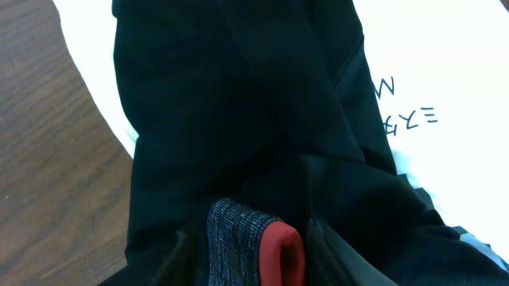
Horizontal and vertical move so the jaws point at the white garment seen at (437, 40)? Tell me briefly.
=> It needs 0.135m to the right and 0.061m up.
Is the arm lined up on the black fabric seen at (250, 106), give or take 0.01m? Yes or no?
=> No
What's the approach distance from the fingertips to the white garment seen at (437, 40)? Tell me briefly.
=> Roughly 0.131m ahead of the tips.
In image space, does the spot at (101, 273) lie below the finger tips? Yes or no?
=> Yes.
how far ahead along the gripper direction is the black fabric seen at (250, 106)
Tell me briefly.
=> Roughly 0.083m.
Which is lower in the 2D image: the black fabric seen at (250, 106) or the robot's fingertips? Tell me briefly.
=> The robot's fingertips are lower in the 2D image.
